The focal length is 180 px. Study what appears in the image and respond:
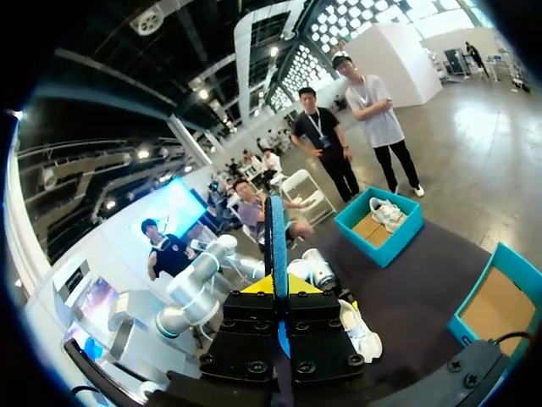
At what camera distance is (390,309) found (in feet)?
1.643

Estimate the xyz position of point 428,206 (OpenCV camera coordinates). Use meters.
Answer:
(1.645, -0.022, 1.514)

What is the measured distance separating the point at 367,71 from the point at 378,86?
15.322ft

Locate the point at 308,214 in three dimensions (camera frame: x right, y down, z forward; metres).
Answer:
(0.341, 0.086, 2.345)

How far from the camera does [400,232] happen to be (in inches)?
24.39

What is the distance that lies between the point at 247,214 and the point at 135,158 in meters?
4.739

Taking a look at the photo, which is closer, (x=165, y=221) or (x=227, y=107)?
(x=165, y=221)

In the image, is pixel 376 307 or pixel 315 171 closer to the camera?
pixel 376 307

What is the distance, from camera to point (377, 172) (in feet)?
8.672

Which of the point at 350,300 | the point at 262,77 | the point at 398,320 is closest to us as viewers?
the point at 398,320

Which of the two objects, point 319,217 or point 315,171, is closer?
point 319,217

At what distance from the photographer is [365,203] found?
0.961 meters

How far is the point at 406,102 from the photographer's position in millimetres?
3813

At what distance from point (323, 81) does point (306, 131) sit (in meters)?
5.201

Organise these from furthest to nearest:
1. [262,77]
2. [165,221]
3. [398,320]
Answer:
[262,77]
[165,221]
[398,320]

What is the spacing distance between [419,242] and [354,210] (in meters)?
0.422

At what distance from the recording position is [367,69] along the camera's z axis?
12.659 feet

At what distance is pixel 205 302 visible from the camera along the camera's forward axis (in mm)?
503

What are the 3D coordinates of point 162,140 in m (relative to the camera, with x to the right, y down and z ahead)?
(-4.026, -2.270, 4.639)

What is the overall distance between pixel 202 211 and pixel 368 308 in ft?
7.481

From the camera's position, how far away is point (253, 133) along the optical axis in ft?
21.074

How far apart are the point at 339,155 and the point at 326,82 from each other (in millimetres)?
5235

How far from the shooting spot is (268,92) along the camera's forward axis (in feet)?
19.241
